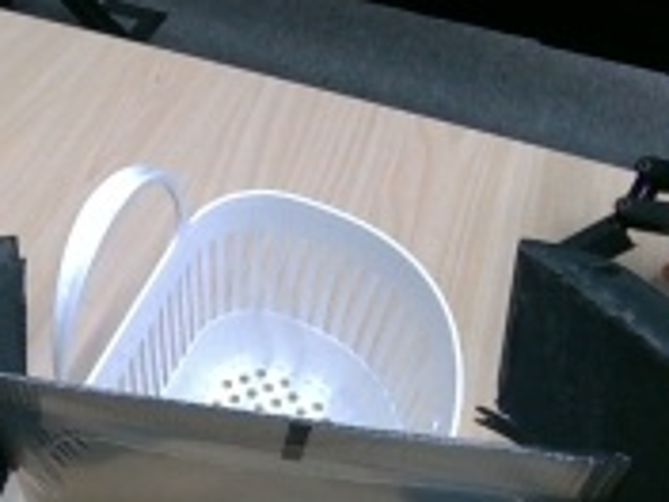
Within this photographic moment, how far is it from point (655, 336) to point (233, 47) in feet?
5.199

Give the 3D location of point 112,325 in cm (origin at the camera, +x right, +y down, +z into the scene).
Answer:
(-11.1, 3.7, 39.9)

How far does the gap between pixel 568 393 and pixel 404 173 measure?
1.319ft

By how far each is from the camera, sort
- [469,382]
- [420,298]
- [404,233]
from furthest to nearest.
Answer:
[404,233] > [469,382] > [420,298]

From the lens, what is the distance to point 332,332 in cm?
36.5

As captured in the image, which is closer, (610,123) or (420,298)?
(420,298)

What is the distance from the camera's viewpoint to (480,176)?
0.498 meters

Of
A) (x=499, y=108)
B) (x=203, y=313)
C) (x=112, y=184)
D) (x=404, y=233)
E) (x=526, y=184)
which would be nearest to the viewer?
(x=112, y=184)

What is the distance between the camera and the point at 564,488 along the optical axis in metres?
0.074

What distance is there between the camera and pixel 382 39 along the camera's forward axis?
1660mm

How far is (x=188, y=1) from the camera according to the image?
168.3cm

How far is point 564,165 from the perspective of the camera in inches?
20.19

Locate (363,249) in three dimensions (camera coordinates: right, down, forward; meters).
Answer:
(0.010, -0.001, 0.325)

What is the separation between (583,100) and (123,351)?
1.449 metres

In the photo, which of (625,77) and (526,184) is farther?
(625,77)

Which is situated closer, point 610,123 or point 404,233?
point 404,233

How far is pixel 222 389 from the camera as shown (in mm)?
376

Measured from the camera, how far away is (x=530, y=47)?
5.525ft

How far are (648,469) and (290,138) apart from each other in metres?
0.433

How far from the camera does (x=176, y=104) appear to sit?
50.8 centimetres

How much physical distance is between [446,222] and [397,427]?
0.161 meters

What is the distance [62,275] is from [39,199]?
23.9 centimetres

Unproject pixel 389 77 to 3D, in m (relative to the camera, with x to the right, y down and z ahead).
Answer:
(0.097, -0.325, 1.585)
